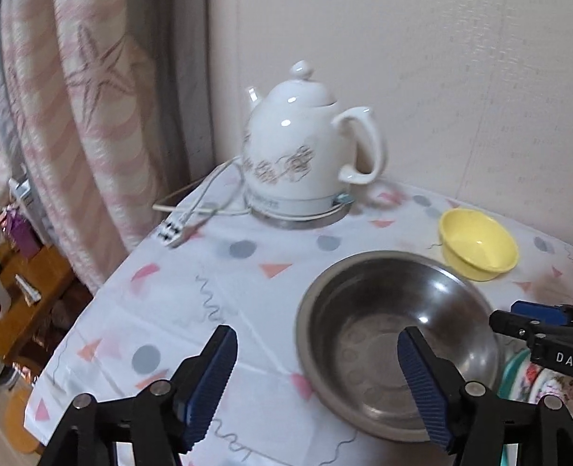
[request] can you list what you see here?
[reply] there's a white kettle, a large grey bowl, a small yellow cup or bowl, a power strip, a patterned tablecloth, a curtain and some black gripper parts.
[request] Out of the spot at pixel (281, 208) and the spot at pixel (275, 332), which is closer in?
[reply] spot at pixel (275, 332)
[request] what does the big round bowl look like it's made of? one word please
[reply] metal
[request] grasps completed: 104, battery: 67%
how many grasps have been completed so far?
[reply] 104 grasps have been completed so far.
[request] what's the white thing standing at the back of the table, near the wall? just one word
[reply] kettle
